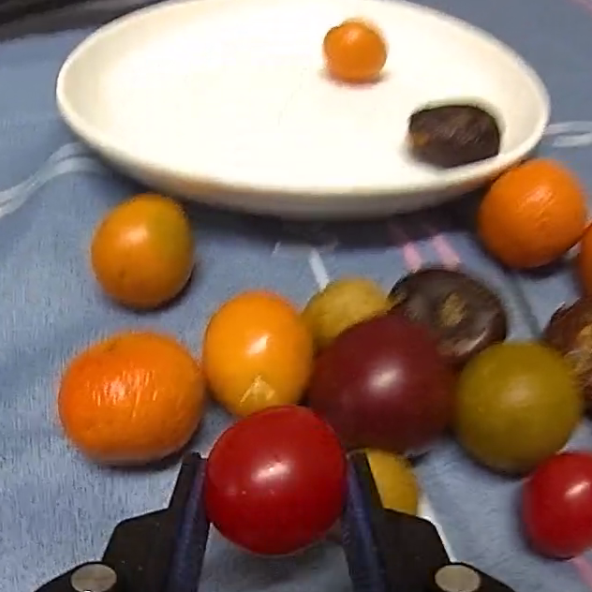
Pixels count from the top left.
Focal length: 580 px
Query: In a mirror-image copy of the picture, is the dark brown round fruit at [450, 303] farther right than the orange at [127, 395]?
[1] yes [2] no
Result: [2]
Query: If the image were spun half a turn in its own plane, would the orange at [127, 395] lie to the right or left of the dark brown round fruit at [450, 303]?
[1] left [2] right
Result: [2]
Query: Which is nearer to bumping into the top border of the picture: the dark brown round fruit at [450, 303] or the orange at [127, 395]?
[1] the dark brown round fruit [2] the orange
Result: [1]
